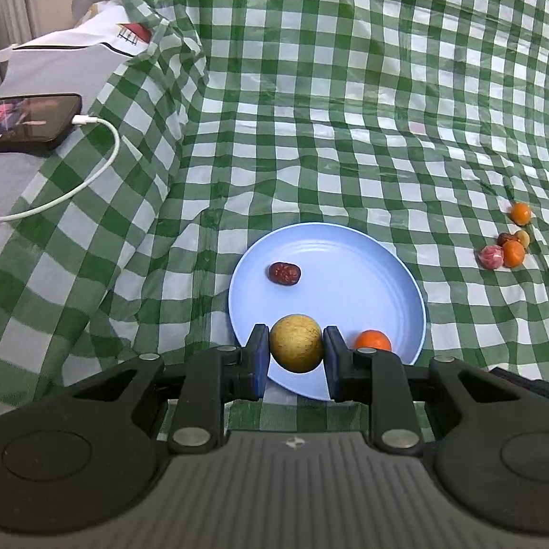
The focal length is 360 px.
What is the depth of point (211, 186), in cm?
43.5
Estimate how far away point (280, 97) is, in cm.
57.4
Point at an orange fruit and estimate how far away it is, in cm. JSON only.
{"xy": [513, 253], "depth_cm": 42.1}
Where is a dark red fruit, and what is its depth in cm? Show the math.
Pixel: (285, 274)
Endpoints: (268, 270), (299, 277)
Size in pixels = sqrt((299 - 268)^2 + (277 - 270)^2) = 32 px
Physical size: about 3.3 cm
Distance from the camera = focal length * physical size / size in pixels = 360 * 3.3 / 32 = 37.1 cm
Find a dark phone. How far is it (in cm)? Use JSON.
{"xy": [34, 123], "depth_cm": 22.9}
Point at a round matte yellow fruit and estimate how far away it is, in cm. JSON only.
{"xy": [296, 349], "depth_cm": 12.9}
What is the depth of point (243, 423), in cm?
26.8
